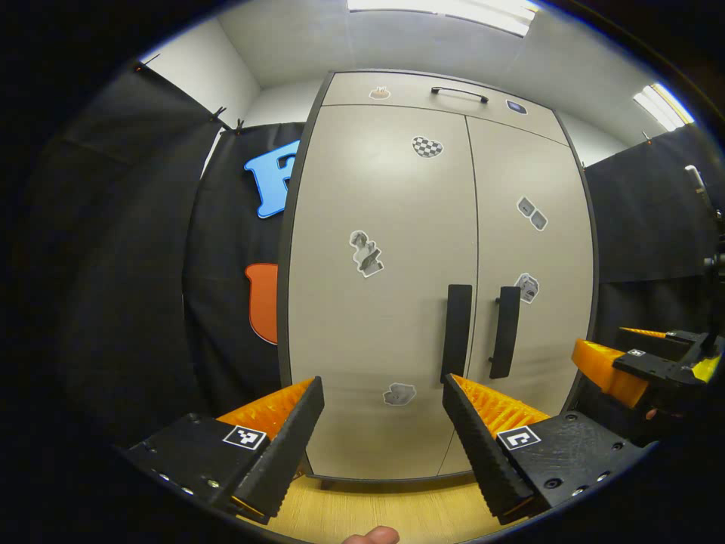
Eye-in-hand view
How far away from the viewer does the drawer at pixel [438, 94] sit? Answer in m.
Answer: 0.314 metres
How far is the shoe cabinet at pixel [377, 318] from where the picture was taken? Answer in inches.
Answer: 11.8 inches
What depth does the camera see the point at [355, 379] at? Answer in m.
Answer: 0.300 metres
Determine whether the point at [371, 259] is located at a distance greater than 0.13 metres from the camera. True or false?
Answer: true
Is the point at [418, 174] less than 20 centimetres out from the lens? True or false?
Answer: false
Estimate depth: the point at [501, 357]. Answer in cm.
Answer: 25.5 centimetres
